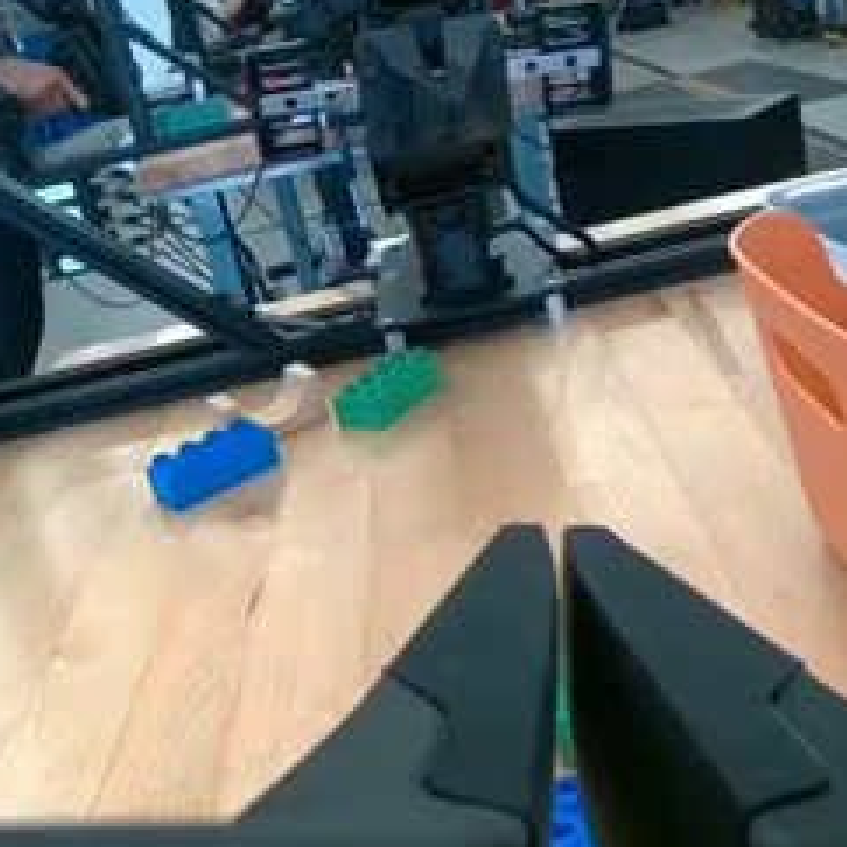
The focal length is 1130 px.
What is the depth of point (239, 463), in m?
0.602
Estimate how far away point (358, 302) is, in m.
0.806
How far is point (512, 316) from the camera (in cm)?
73.2
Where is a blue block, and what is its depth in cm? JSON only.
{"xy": [222, 460], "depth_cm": 59.6}
